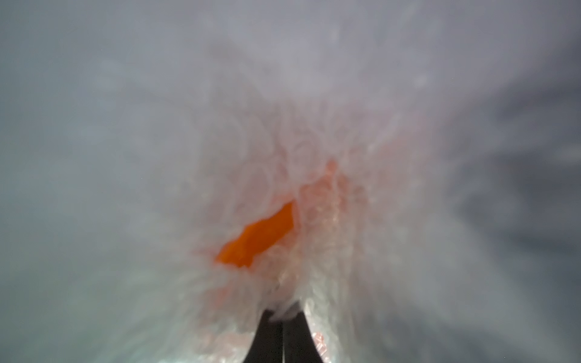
At what distance from the camera does the spot at pixel 303,291 appear? I need it in centimeters. A rough figure will do. Number only. Answer: 10
Please determine how far apart the spot at pixel 339,351 and the spot at pixel 303,291 are. I need it in centimeters. A rough figure will do. Number only. Answer: 4
So how far away from us is the spot at pixel 297,291 in this picture? I need it in centimeters. A rough figure will do. Number only. Answer: 9
Report the depth value at the spot at pixel 339,351. I need it in centimeters. A rough figure will do. Number only. Answer: 10
the depth at the spot at pixel 220,346? I need it in centimeters. A rough figure will do. Number only. Answer: 9
What distance separates the spot at pixel 304,292 from the camera? I need it in centimeters. A rough figure will do. Number only. Answer: 10
